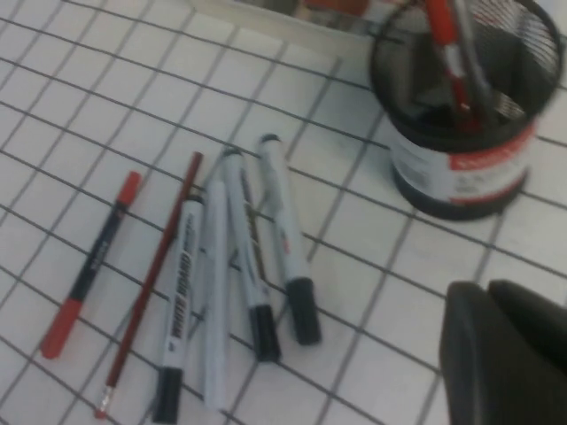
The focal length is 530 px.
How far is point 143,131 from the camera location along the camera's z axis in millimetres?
424

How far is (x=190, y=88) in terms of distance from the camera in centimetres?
42.6

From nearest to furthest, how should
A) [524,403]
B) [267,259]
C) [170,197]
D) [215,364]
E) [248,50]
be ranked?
[524,403] < [215,364] < [267,259] < [170,197] < [248,50]

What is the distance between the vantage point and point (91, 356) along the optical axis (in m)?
0.356

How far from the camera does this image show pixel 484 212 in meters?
0.331

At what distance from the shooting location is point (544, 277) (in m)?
0.315

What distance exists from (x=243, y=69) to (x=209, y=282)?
0.572ft

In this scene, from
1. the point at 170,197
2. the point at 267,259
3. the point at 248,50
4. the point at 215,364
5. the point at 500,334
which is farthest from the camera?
the point at 248,50

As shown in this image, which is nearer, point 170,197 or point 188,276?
point 188,276

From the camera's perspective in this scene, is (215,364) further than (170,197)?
No

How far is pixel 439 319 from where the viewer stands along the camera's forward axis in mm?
320

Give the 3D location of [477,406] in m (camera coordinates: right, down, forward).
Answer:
(0.027, 0.025, 0.072)

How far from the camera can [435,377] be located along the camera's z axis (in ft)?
1.005

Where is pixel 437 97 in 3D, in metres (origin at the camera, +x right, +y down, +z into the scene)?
(0.094, -0.071, 0.316)

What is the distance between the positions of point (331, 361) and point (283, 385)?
3.2 centimetres

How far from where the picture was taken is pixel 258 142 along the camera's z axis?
1.275 ft

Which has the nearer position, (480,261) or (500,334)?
(500,334)

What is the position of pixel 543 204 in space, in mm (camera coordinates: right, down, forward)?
(165, -8, 334)

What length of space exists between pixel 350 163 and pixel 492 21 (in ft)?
0.419

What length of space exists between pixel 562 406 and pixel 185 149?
1.186 feet

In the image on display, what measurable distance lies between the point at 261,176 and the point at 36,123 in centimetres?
21.6

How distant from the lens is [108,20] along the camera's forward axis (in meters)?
0.486

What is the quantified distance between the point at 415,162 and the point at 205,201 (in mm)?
152
